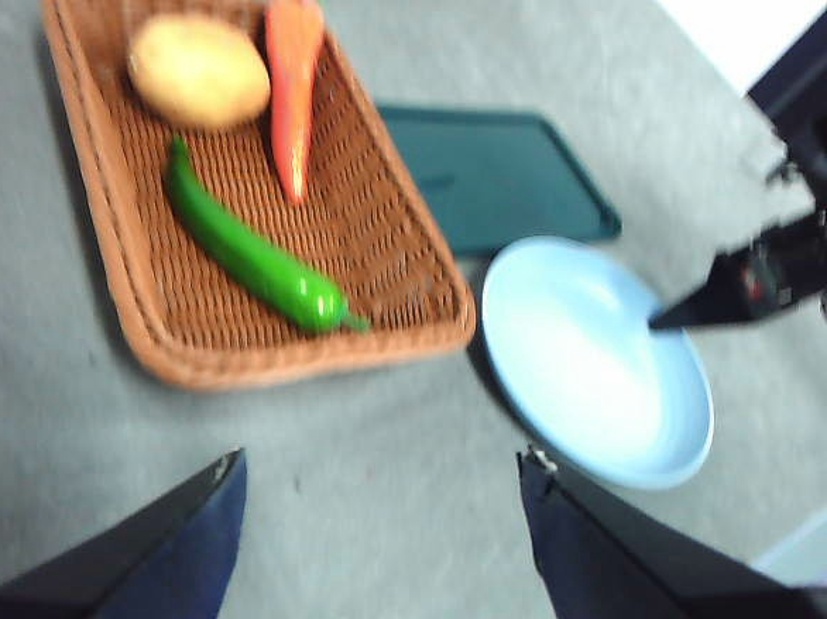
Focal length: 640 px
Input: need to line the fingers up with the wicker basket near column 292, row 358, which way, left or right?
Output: Left.
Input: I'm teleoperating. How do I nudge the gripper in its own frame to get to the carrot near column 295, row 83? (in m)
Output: Left by 0.060 metres / up by 0.081 metres / forward by 0.345 metres.
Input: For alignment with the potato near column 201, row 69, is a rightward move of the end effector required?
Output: No.
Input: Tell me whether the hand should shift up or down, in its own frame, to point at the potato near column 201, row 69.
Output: Up.
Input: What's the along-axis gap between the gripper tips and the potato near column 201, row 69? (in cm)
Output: Around 30.4 centimetres.
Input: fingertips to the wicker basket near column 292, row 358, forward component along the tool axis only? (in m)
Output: Around 0.166 metres.
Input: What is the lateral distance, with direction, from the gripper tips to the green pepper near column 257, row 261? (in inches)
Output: Left by 2.8 inches.
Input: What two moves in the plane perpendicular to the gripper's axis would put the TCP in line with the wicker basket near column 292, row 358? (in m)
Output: Left by 0.044 metres / down by 0.043 metres.
